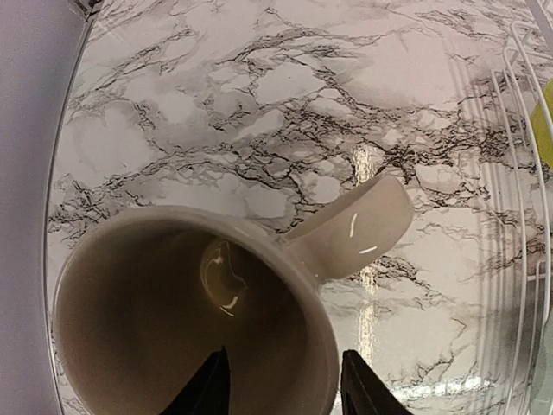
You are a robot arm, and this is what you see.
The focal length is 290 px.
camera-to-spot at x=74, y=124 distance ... 10.4 in
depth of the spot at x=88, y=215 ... 9.5 in
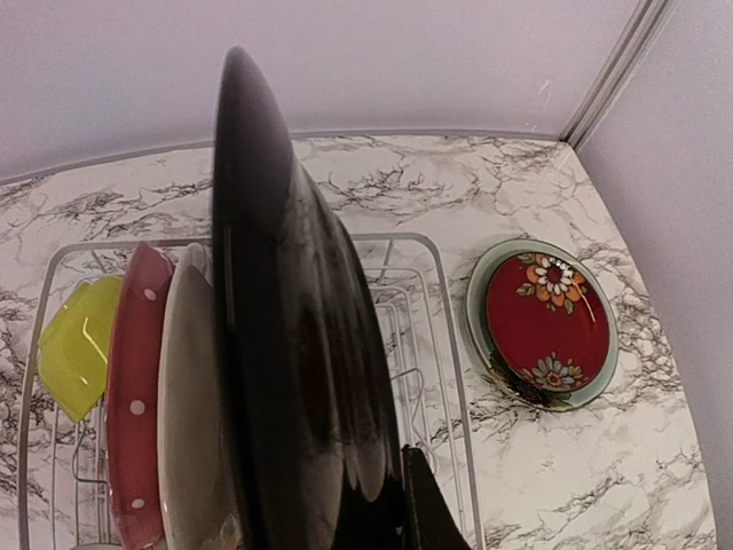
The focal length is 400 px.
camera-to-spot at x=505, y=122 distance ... 21.9 in
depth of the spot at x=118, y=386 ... 5.4 in
